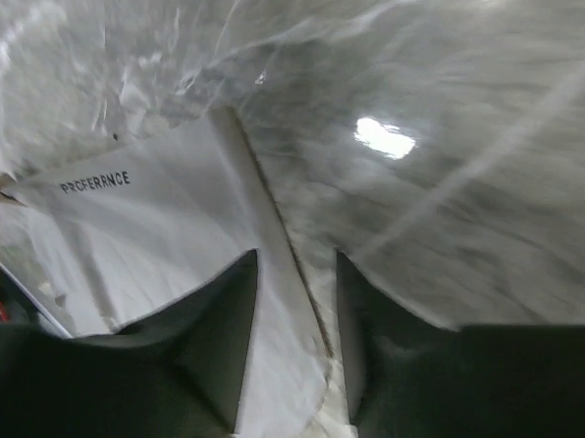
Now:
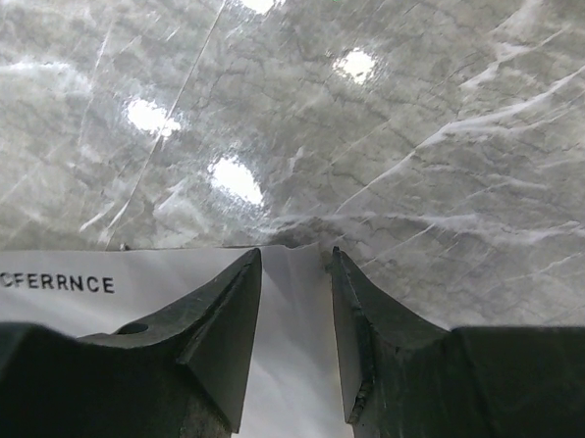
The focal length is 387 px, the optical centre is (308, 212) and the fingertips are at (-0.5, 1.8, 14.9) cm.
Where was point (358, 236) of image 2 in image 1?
[234, 75]
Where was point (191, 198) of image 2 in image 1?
[134, 81]
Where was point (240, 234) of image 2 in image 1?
[167, 101]
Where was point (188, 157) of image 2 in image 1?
[123, 46]
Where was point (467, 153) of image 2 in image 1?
out of view
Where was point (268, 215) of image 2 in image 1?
[176, 77]
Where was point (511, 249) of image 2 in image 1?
[350, 42]
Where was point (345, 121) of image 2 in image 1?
out of view
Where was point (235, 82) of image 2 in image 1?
out of view
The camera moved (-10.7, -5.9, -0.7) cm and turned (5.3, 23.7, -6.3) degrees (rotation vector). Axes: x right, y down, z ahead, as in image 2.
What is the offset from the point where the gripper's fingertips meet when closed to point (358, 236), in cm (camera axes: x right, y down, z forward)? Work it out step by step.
Same point in image 1: (234, 75)
Lens distortion: small
Without the rotation = (234, 75) rotated by (-5.3, -23.7, 6.3) degrees = (66, 76)
Disparity in x = 66 − 358 = -292 px
Pixels from centre = 66 − 308 = -242 px
Depth = (focal length × move right − pixels from centre × move ahead) ÷ disparity = (387 × (-10.7) − (-242) × (-0.7)) ÷ (-292) = (-4140.9 − 169.4) ÷ (-292) = -4310.3 ÷ (-292) = 14.8 cm
Right of the camera = (x − centre x) × depth ÷ focal length = (358 − 308) × 14.8 ÷ 387 = 1.9 cm
Down from the camera = (y − centre y) × depth ÷ focal length = (236 − 212) × 14.8 ÷ 387 = 0.9 cm
Offset = (right, down, depth) − fingertips = (1.9, 0.9, 14.8) − (-0.5, 1.8, 14.9) = (2.4, -0.9, -0.1) cm
Would closing now pinch that exact spot? maybe
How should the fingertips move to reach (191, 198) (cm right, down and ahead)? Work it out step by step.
Same point in image 1: (134, 81)
Lens distortion: small
Without the rotation = (134, 81) rotated by (-5.3, -23.7, 6.3) degrees = (-86, 49)
Disparity in x = -86 − 191 = -277 px
Pixels from centre = -86 − 308 = -394 px
Depth = (focal length × move right − pixels from centre × move ahead) ÷ disparity = (387 × (-10.7) − (-394) × (-0.7)) ÷ (-277) = (-4140.9 − 275.8) ÷ (-277) = -4416.7 ÷ (-277) = 15.9 cm
Right of the camera = (x − centre x) × depth ÷ focal length = (191 − 308) × 15.9 ÷ 387 = -4.8 cm
Down from the camera = (y − centre y) × depth ÷ focal length = (198 − 212) × 15.9 ÷ 387 = -0.6 cm
Offset = (right, down, depth) − fingertips = (-4.8, -0.6, 15.9) − (-0.5, 1.8, 14.9) = (-4.3, -2.4, 1.0) cm
Would closing now pinch that exact spot? no
